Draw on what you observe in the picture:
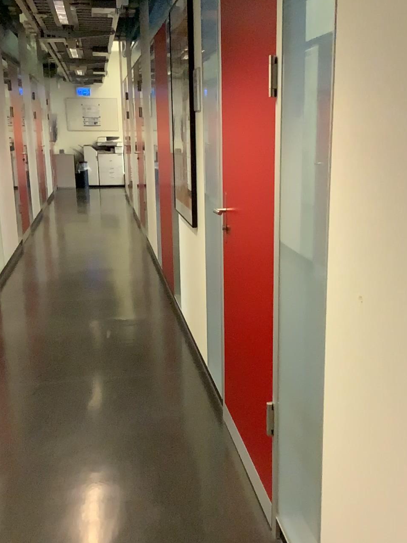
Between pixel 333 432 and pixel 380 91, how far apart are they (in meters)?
0.85

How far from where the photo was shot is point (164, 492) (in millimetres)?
2684

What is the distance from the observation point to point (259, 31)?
7.82 feet

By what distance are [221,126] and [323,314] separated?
53.4 inches

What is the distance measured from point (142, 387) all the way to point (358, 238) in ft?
8.22

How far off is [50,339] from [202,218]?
1.72 meters

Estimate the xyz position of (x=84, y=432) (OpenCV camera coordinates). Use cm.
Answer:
(-57, 77, 324)

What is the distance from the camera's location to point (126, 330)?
4.88 metres

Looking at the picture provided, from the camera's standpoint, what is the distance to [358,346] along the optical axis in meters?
1.51

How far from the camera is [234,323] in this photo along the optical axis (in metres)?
2.93

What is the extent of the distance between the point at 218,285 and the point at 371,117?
1.83m

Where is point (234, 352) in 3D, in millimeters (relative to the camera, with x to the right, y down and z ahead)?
(136, 354, 2950)

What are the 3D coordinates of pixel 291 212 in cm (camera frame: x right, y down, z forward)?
(27, -18, 205)

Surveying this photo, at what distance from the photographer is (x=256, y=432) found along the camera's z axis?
271 cm

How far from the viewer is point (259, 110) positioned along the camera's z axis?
252cm

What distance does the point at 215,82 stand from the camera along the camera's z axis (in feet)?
9.84

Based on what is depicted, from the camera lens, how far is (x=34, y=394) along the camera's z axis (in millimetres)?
3708
